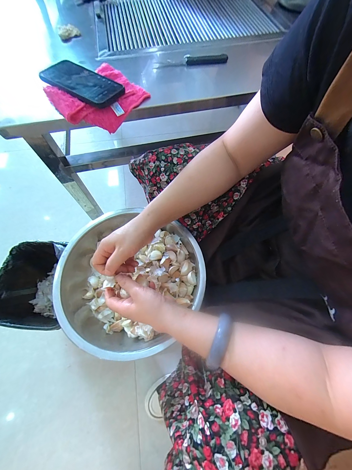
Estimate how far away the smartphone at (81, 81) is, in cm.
35.2
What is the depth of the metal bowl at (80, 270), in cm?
42.3
